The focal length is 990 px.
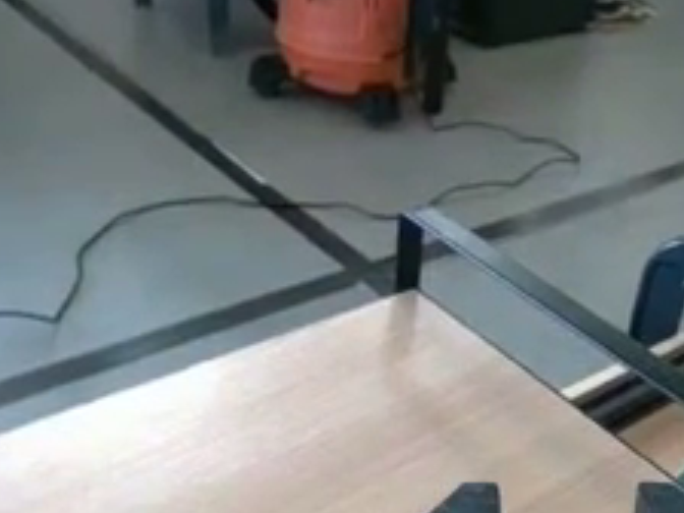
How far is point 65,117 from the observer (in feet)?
9.895

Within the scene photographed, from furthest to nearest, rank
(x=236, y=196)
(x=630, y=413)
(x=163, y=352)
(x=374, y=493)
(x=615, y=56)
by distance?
(x=615, y=56), (x=236, y=196), (x=163, y=352), (x=630, y=413), (x=374, y=493)

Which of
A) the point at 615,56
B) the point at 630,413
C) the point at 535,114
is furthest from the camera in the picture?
the point at 615,56

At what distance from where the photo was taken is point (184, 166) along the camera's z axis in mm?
2768

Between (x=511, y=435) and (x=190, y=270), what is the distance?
2063 mm

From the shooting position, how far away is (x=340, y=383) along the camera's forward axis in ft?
1.004

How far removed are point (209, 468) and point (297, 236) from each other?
86.17 inches

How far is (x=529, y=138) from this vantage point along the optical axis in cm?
302.9

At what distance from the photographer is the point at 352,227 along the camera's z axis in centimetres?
251.0

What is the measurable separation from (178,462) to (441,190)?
8.066 ft

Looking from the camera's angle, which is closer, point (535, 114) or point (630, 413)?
point (630, 413)

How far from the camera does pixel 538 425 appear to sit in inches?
11.40

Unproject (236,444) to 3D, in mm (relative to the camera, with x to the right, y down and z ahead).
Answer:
(-29, 53, 281)

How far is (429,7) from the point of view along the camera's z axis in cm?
303.6

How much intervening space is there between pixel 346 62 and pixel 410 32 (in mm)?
215

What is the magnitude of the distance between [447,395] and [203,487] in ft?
0.262

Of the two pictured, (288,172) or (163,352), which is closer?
(163,352)

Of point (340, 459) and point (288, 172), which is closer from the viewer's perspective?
point (340, 459)

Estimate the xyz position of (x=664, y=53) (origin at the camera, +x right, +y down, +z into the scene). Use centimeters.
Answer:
(125.2, -78.9, 378.6)

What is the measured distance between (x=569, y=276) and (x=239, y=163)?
0.979 metres

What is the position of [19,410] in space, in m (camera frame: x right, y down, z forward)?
(-0.573, 0.283, 1.867)

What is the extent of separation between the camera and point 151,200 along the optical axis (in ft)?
8.537

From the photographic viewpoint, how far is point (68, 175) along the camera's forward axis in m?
2.705
